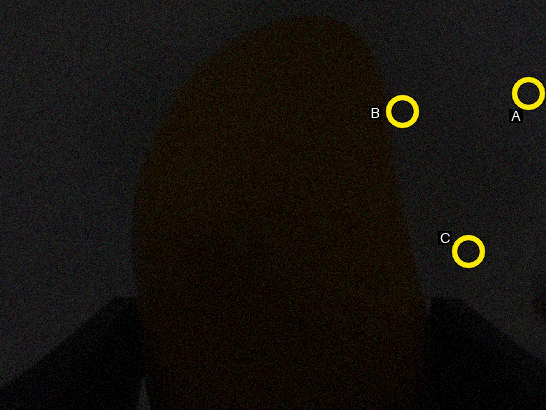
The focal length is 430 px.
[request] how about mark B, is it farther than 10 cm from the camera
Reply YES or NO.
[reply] YES
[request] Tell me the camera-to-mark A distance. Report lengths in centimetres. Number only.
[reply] 18.5
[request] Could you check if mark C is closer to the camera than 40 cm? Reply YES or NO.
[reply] YES
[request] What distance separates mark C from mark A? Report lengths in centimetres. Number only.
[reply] 7.3
